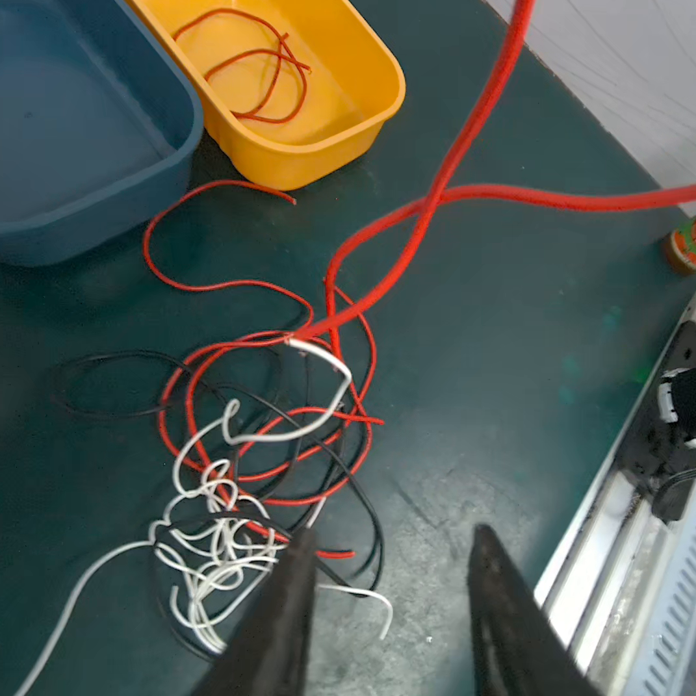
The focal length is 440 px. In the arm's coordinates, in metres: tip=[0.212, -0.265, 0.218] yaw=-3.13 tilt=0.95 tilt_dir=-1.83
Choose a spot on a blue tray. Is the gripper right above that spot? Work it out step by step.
Blue tray: at (10, 100)
Going straight down, the gripper lands at: (269, 537)
Error right in the image ≈ -0.210 m
Error up in the image ≈ 0.268 m
Image right, in the arm's axes = (cos(yaw), sin(yaw)) = (cos(-3.13), sin(-3.13)) = (-1.000, -0.012)
Image up, in the arm's axes = (-sin(yaw), cos(yaw)) = (0.012, -1.000)
Move = error right × image right + error up × image up = -0.210 × (-1.000, -0.012) + 0.268 × (0.012, -1.000) = (0.213, -0.265) m
Goal = tip + move = (0.212, -0.265) + (0.213, -0.265) = (0.425, -0.530) m
Distance to move = √(0.213² + (-0.265)²) = 0.340 m
Lined up (within 0.02 m)? 0.340 ≥ 0.02, so no
